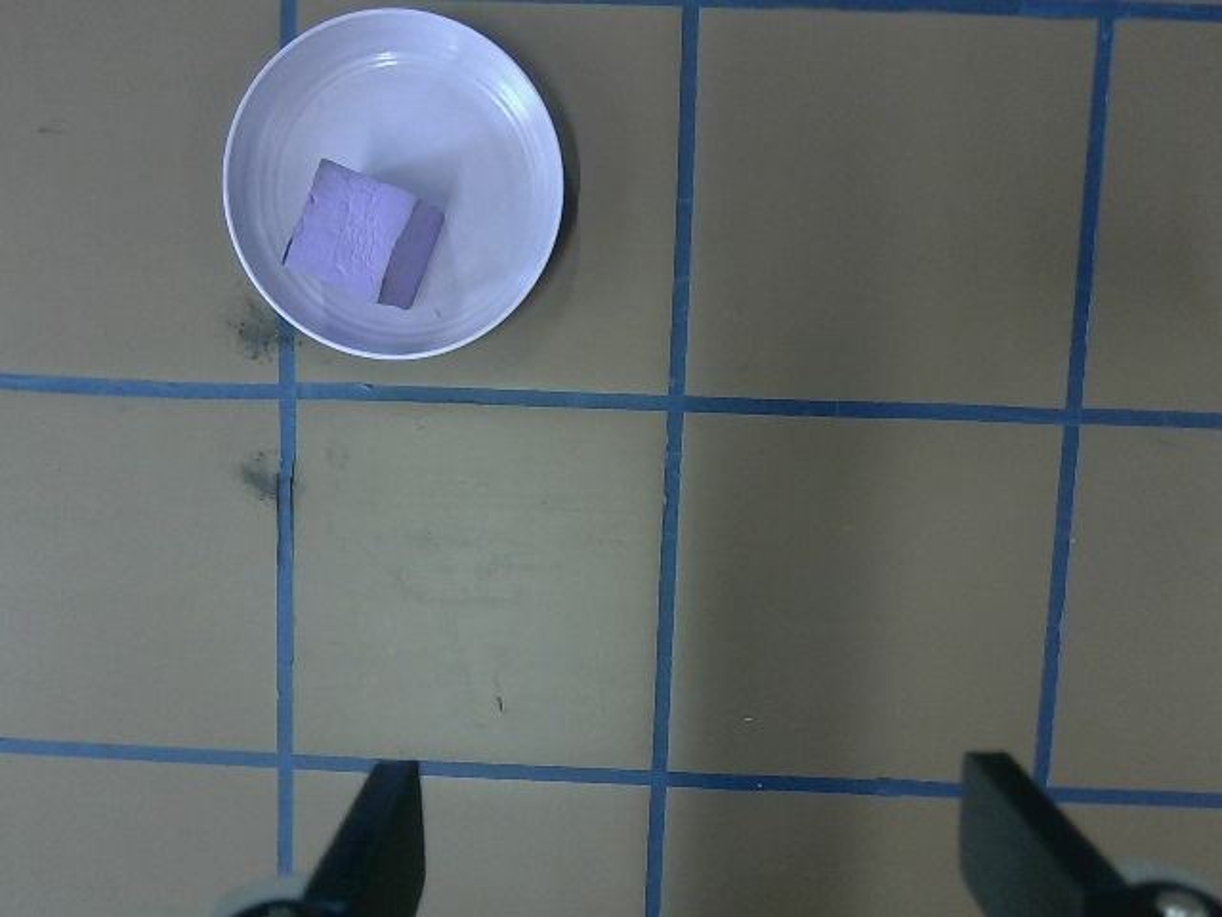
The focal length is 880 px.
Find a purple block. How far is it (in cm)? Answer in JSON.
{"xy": [363, 230], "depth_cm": 47.5}
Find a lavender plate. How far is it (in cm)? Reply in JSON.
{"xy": [487, 115], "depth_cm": 52.5}
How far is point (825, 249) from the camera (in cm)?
53.0
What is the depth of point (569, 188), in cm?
53.2
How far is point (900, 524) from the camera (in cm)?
54.3
